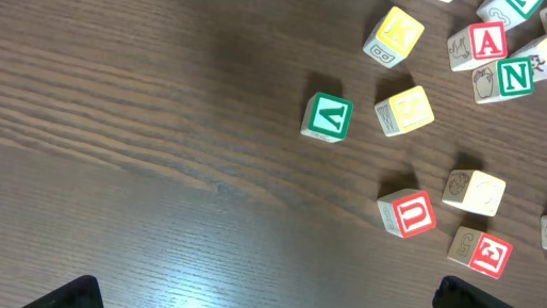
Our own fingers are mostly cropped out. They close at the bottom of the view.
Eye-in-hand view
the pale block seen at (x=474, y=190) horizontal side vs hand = right
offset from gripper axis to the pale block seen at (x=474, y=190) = 16.7 cm right, 5.9 cm down
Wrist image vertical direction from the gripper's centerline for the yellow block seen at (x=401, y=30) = up
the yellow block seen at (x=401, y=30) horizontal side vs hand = right
